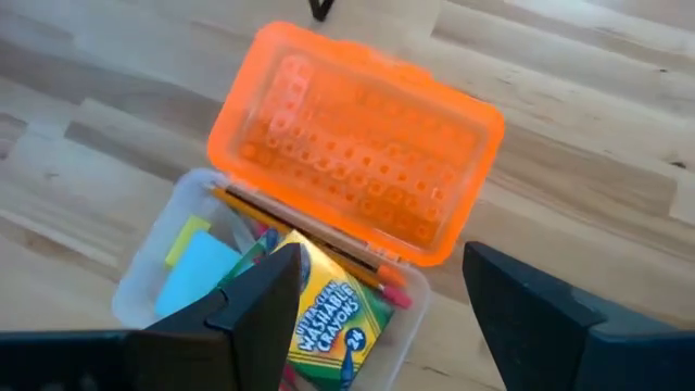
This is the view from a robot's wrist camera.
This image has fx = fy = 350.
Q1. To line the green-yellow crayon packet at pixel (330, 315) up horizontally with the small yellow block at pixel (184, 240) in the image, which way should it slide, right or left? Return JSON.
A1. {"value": "left"}

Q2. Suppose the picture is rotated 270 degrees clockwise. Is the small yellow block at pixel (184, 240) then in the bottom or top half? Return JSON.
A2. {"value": "bottom"}

